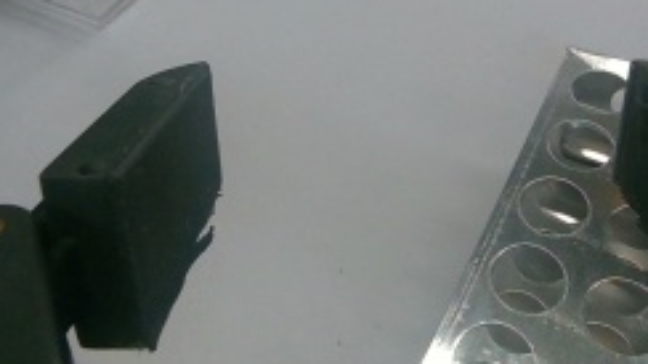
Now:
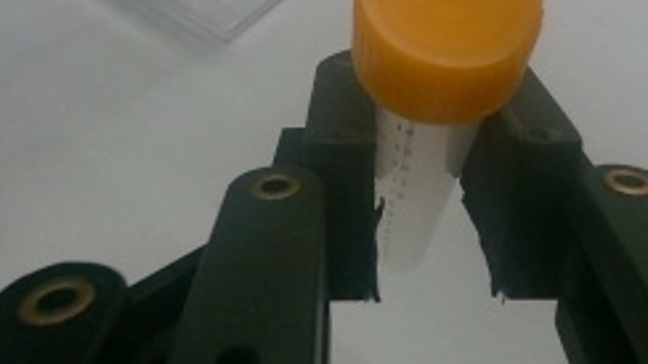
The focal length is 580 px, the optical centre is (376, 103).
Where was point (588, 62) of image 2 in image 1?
out of view
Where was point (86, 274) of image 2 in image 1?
on the gripper
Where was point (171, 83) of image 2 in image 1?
[48, 70]
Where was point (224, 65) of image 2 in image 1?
[97, 47]
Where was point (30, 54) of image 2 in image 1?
out of view
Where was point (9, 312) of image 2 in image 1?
on the gripper
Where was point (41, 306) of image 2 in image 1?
on the gripper
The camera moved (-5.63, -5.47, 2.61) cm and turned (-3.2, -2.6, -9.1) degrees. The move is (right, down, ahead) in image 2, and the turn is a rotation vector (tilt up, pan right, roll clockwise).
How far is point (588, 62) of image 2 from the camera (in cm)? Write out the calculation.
Same point in image 1: out of view, so can't triangulate
Estimated depth ≈ 30.7 cm
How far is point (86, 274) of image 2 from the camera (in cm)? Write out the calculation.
Same point in image 1: it moves with the camera, so can't triangulate
Estimated depth ≈ 6.2 cm
